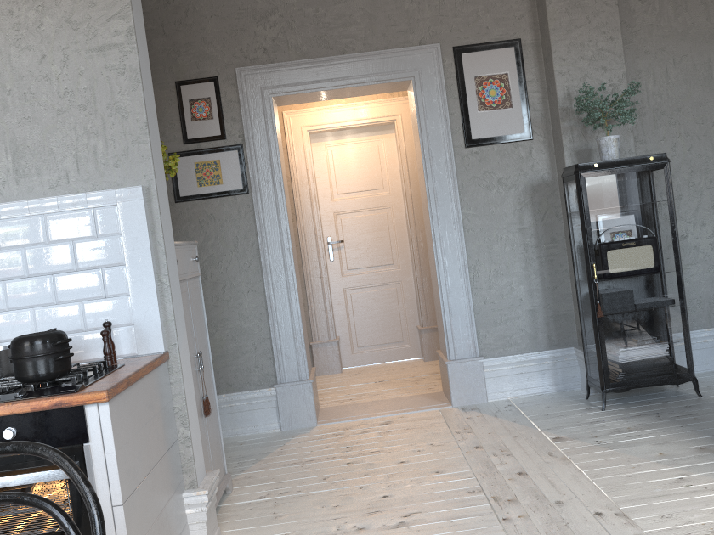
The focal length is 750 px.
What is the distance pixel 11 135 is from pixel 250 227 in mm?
2115

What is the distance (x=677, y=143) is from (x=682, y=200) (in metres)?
0.39

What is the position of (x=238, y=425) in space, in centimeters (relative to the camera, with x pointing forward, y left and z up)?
(502, 78, -105)

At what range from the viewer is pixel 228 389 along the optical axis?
16.5 feet

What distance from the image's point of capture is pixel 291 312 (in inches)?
196

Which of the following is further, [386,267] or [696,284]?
[386,267]

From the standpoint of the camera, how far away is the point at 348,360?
7009 mm

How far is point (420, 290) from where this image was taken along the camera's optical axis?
6.82 meters

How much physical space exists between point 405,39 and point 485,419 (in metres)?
2.50

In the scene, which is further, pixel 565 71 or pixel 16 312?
pixel 565 71

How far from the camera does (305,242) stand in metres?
6.79

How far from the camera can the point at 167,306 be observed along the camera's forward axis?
3020 mm

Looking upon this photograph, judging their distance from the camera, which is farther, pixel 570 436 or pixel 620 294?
pixel 620 294

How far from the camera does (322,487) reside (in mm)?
3748

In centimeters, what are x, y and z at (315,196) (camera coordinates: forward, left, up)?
(680, 37, 64)

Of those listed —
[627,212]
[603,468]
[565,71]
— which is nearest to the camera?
[603,468]

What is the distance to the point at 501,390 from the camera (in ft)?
16.5

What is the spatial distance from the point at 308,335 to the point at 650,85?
3542mm

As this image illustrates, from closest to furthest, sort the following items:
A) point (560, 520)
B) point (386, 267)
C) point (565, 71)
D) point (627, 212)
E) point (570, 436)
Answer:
point (560, 520) → point (570, 436) → point (627, 212) → point (565, 71) → point (386, 267)

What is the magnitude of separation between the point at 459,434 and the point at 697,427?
127 centimetres

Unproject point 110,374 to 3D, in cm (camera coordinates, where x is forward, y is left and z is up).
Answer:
(258, 83, -36)

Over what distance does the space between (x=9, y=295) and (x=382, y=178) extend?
4388 mm

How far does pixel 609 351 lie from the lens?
4.42m
